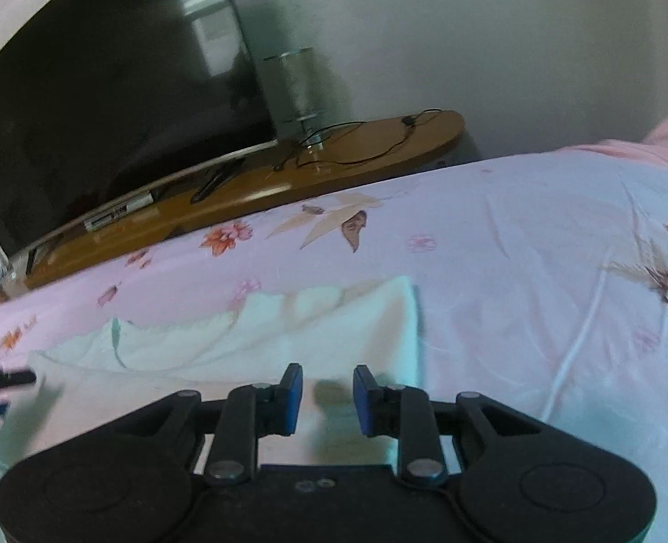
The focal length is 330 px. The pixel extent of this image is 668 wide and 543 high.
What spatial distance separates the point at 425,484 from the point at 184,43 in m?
0.88

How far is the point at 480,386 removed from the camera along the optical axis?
0.17 meters

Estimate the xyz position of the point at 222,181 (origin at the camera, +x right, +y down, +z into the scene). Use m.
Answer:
(-0.283, -0.234, 0.815)

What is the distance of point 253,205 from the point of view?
2.287 feet

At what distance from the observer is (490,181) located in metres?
0.36

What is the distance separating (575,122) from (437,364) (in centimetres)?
129.3

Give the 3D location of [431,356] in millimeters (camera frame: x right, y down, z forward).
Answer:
(60, 51, 196)

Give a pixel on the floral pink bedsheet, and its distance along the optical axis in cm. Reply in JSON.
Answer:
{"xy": [495, 256], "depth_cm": 25.5}

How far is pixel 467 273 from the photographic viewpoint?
247 millimetres

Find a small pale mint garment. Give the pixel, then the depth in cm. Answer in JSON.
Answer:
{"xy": [254, 343], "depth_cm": 23.5}

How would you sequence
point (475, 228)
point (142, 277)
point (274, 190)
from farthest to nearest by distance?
point (274, 190)
point (142, 277)
point (475, 228)

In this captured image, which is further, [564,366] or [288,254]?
[288,254]

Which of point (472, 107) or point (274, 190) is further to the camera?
point (472, 107)

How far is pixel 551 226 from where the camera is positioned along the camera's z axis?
0.27 m

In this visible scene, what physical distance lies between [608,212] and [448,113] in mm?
764

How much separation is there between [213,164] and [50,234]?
0.68 m

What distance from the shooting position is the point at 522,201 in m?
0.31

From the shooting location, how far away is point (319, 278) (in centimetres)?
28.1

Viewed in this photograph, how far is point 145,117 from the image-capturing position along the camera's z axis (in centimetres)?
70.7
